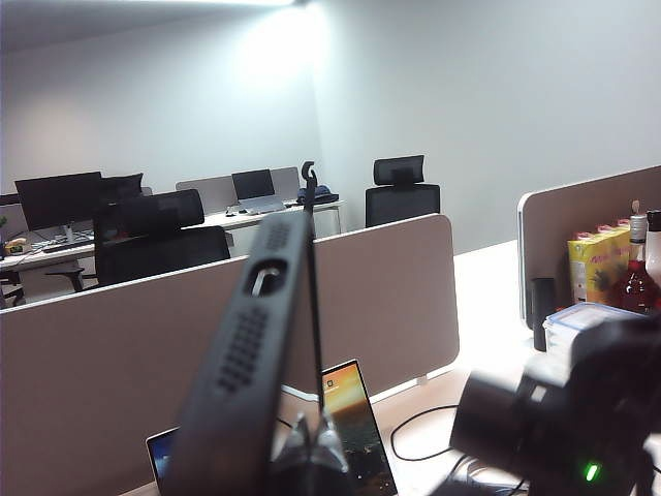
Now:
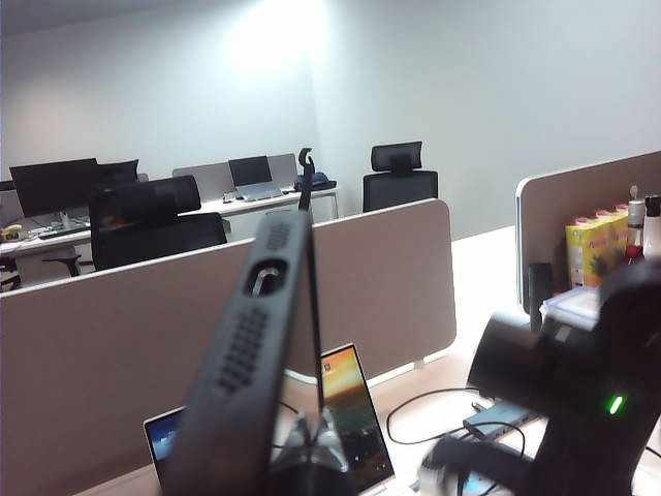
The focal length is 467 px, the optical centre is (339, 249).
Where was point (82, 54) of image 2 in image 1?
[88, 69]
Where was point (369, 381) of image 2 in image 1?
[372, 398]
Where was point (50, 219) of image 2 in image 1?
[54, 232]
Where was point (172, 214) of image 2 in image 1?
[176, 228]
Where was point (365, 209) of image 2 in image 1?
[367, 223]
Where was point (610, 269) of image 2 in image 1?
[612, 285]
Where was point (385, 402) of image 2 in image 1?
[389, 419]
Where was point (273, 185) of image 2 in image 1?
[276, 198]
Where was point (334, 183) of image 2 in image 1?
[336, 196]
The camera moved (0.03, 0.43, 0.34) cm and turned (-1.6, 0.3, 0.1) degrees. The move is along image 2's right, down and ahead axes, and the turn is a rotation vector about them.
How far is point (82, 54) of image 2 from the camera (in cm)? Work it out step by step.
Match in image 1: (88, 69)
Lens distortion: small
Without the rotation = (88, 69) rotated by (1.6, -0.3, -0.1) degrees = (82, 54)
Shift in x = 82 − 82 = 0 px, too small to triangulate
Depth ≈ 420.0 cm
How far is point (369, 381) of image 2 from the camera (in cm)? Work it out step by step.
Match in image 1: (372, 398)
Lens distortion: small
Without the rotation = (372, 398) rotated by (1.6, -0.3, -0.1) degrees = (370, 384)
Shift in y = 384 − 381 = 3 px, too small to triangulate
Depth ≈ 94.7 cm
